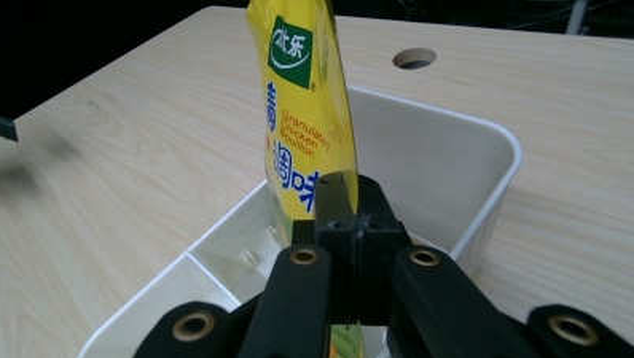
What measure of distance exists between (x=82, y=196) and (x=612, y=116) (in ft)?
1.680

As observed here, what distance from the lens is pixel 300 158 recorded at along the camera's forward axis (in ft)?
0.387

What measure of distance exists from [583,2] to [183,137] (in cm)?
155.5

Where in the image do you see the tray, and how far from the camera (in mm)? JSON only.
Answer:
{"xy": [494, 147], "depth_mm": 180}

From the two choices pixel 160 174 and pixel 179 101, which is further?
pixel 179 101

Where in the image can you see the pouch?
(303, 96)

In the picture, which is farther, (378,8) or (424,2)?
(424,2)

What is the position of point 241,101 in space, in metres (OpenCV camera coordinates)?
(-0.095, -0.098, 0.432)

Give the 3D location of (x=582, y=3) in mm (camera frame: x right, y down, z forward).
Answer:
(977, -647, 1285)

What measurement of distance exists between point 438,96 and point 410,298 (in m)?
0.322

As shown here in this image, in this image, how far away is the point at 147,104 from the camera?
494 millimetres

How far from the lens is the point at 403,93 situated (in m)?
0.366

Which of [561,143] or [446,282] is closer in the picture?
[446,282]

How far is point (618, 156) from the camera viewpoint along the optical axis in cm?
25.5

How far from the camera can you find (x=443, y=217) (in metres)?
0.236

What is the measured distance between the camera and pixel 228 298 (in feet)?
0.779

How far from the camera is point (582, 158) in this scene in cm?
26.1

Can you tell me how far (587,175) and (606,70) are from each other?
0.445ft

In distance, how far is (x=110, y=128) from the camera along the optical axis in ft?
1.547
